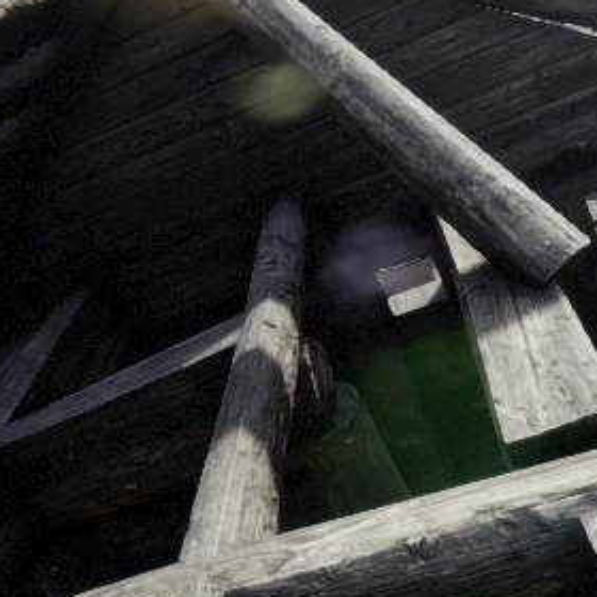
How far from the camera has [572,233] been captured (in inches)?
142

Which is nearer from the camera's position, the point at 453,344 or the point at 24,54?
the point at 24,54

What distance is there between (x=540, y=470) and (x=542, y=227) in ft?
4.59

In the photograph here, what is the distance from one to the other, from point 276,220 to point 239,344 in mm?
1924

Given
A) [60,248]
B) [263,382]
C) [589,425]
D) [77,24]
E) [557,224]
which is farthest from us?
[60,248]

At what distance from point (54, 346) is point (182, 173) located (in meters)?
1.97

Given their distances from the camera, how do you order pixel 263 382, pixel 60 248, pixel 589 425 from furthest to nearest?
pixel 60 248 > pixel 263 382 > pixel 589 425

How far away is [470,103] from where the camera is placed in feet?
20.3

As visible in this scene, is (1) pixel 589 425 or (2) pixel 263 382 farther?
(2) pixel 263 382

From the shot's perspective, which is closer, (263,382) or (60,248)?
(263,382)

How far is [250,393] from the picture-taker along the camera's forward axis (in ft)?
13.0

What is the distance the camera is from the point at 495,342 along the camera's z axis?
3.46 m

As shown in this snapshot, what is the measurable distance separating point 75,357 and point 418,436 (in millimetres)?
3741

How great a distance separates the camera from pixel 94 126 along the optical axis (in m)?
6.58

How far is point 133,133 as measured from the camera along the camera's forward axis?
6.58 metres

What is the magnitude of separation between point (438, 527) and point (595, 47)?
4946 millimetres

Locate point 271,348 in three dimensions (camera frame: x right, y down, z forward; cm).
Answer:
(-16, 28, 436)

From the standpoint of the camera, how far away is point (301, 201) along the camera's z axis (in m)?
6.65

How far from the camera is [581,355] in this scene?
312cm

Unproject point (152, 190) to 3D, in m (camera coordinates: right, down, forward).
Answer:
(-1.48, -1.11, 6.86)

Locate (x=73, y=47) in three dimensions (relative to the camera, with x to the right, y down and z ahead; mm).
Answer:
(-2050, -2277, 5947)

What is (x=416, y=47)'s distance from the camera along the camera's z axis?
5.98m

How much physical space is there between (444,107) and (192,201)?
8.77ft
